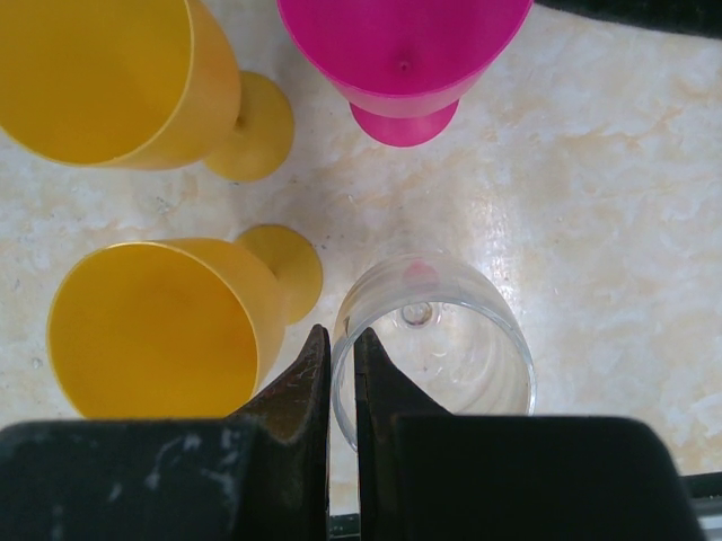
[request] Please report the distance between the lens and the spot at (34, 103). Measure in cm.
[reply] 16.4cm
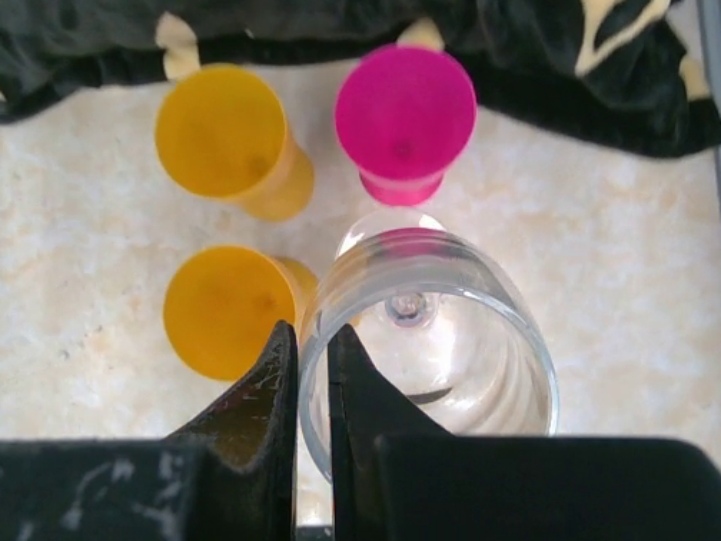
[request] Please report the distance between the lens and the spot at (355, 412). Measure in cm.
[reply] 8.6cm
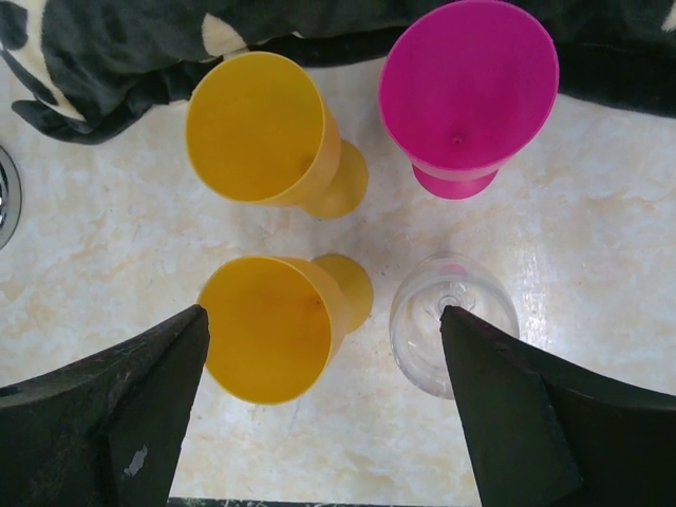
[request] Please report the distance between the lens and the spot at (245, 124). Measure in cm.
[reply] 26.7cm
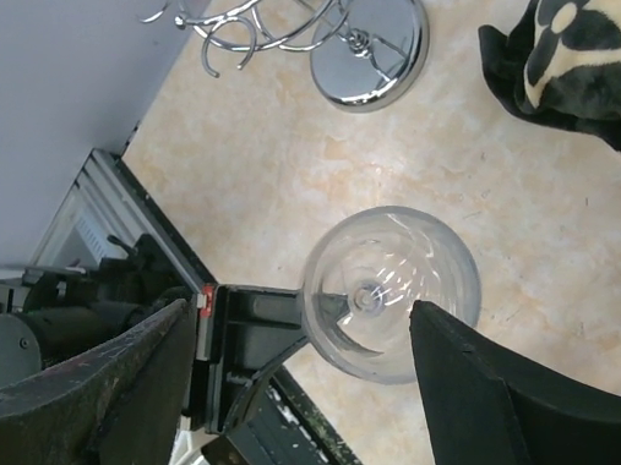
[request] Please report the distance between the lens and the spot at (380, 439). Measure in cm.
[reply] 52.1cm
